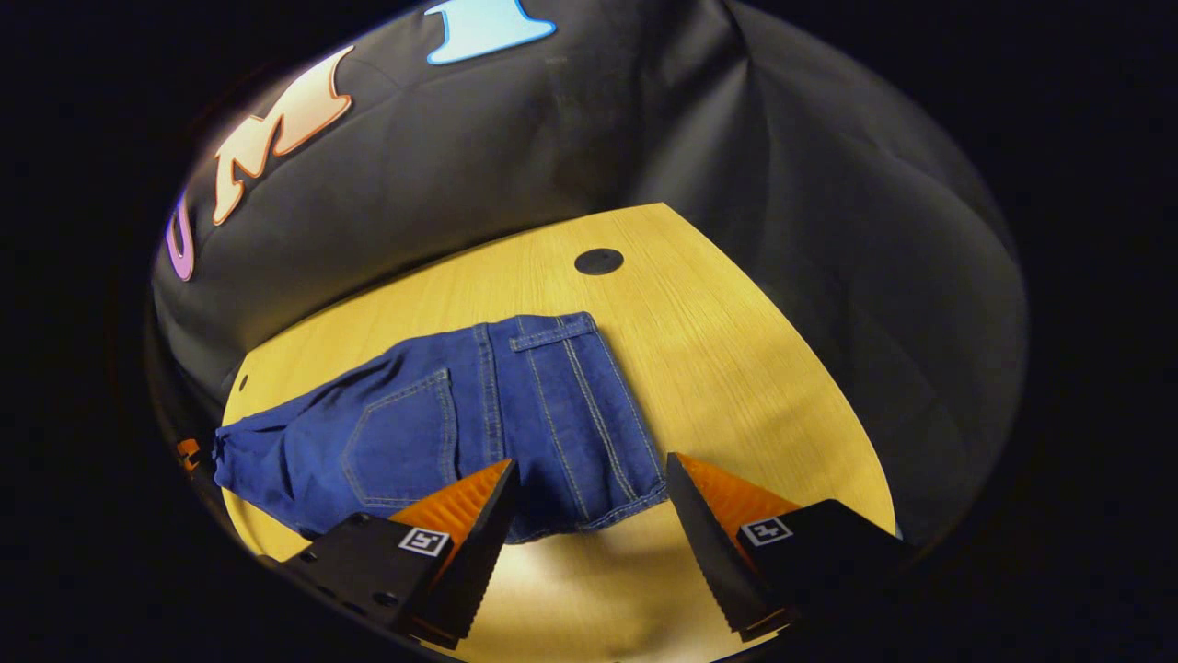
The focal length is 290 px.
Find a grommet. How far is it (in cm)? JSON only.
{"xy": [598, 261], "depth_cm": 32.3}
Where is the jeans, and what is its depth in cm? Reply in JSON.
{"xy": [552, 396], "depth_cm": 19.9}
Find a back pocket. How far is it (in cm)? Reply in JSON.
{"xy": [405, 433], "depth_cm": 19.1}
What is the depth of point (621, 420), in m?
0.187
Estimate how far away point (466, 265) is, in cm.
37.0
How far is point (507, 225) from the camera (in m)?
0.401
